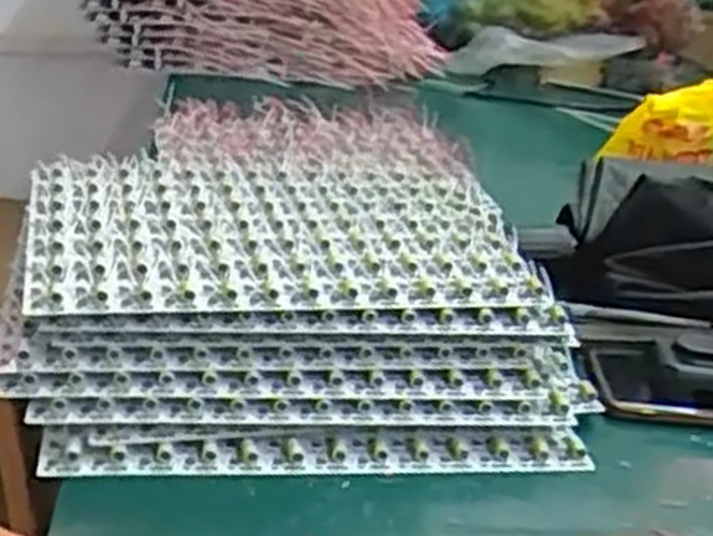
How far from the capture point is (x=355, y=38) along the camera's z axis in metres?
1.251

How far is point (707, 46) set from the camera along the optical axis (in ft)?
4.120

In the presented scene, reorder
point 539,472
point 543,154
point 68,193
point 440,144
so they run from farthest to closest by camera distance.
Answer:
point 543,154 → point 440,144 → point 68,193 → point 539,472

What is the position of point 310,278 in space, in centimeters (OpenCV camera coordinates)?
(-2.6, 0.6, 60.1)

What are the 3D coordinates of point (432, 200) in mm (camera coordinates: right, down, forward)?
(53, -47, 740)

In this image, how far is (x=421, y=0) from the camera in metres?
1.301

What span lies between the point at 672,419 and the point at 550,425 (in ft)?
0.279

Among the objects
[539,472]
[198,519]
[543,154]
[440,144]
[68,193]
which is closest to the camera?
[198,519]

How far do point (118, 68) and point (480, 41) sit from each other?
0.442 metres

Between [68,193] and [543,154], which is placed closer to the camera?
[68,193]

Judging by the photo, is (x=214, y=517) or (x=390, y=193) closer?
(x=214, y=517)

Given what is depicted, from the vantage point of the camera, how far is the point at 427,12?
1.297 metres

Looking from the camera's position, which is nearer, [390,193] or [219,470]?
[219,470]

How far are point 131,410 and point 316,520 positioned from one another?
0.114 m

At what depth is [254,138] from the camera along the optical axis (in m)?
1.037

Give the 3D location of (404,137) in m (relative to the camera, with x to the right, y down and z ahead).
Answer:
(0.048, -0.132, 1.065)

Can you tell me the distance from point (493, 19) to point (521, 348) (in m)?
0.796

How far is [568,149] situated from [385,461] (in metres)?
0.743

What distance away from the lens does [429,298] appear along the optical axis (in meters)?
0.598

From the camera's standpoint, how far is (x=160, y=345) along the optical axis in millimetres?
555

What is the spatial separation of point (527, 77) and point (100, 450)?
2.870 feet

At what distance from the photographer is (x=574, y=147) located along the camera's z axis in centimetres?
121.1

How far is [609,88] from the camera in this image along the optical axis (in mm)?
1288
